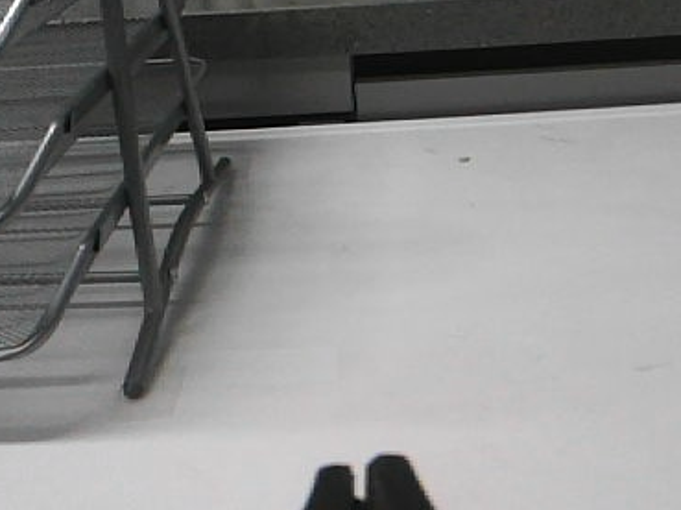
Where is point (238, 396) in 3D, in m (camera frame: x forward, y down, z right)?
(0.433, 0.067, -0.048)

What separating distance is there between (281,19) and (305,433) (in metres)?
0.395

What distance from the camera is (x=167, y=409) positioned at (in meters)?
0.428

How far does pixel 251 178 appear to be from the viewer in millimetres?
660

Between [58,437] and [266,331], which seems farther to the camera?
[266,331]

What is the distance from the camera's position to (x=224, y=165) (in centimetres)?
66.1

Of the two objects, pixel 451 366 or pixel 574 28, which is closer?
pixel 451 366

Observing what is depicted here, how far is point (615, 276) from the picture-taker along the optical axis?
50.2cm

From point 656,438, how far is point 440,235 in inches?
8.33

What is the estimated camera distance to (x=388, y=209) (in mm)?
599

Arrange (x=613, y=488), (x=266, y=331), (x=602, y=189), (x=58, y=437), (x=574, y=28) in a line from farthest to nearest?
(x=574, y=28), (x=602, y=189), (x=266, y=331), (x=58, y=437), (x=613, y=488)

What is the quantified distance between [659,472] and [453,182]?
0.984ft

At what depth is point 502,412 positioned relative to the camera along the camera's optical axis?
40.6cm

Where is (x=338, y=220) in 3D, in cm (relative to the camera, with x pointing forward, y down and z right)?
(58.9, -2.2, -0.1)

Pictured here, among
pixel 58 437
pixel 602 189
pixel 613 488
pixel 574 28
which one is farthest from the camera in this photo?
pixel 574 28

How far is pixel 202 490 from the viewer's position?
0.379 meters

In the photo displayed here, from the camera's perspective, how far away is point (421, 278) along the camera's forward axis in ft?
1.696

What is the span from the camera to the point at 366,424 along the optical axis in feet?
1.338

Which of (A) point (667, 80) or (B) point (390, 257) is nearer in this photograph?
(B) point (390, 257)

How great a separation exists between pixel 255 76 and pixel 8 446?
399 mm

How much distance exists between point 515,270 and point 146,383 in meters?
0.214

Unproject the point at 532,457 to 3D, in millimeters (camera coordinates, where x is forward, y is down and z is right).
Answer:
(379, 85, 81)

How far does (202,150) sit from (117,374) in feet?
0.679
